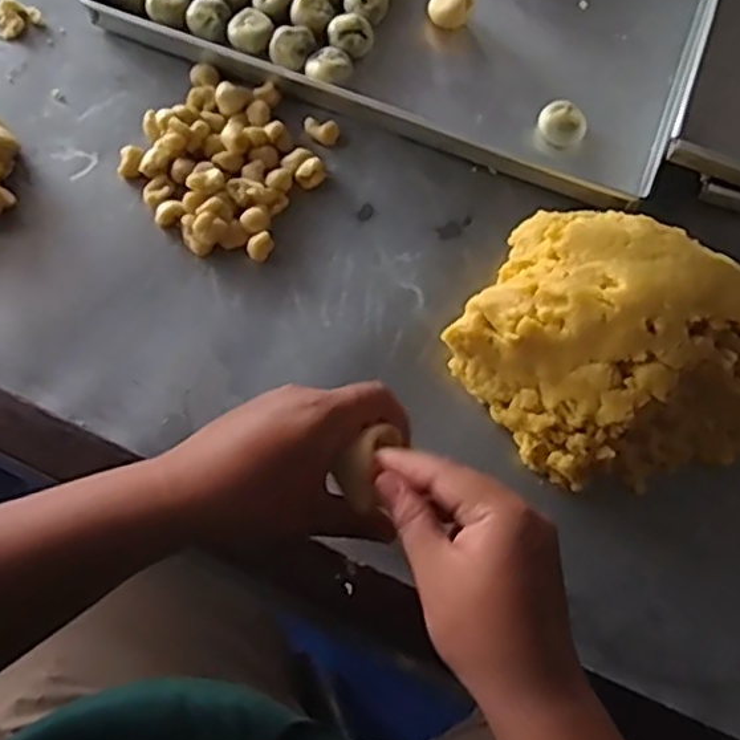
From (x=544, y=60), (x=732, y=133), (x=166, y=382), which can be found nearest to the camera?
(x=166, y=382)

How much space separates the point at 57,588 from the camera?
1.287 ft

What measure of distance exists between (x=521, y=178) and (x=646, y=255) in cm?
15.8

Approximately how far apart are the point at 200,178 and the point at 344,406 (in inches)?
10.46

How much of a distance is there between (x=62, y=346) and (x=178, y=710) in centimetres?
26.4

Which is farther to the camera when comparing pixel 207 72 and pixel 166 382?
pixel 207 72

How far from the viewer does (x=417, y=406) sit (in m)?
0.568

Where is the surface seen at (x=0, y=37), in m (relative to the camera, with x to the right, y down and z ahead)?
(-0.324, -0.292, 0.667)

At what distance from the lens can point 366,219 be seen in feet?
2.009

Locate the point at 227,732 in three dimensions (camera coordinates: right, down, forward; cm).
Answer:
(-7.4, 18.7, 41.9)

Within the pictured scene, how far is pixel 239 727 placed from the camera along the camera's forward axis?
0.422m

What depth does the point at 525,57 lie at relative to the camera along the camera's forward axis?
26.30 inches

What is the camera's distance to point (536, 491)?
1.760ft

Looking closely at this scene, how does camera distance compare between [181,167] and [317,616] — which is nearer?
[181,167]

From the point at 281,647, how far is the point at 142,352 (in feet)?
0.970

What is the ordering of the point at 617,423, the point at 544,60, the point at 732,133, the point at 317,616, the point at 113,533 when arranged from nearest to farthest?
the point at 113,533 < the point at 617,423 < the point at 732,133 < the point at 544,60 < the point at 317,616

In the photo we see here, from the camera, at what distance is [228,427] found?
0.426 metres

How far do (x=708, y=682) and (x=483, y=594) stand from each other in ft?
0.708

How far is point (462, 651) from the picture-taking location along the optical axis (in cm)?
37.1

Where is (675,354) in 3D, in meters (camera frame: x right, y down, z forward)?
(0.192, -0.010, 0.480)

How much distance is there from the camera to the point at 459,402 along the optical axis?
0.566m

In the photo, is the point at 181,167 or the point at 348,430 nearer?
the point at 348,430

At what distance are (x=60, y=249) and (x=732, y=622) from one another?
54.1 centimetres
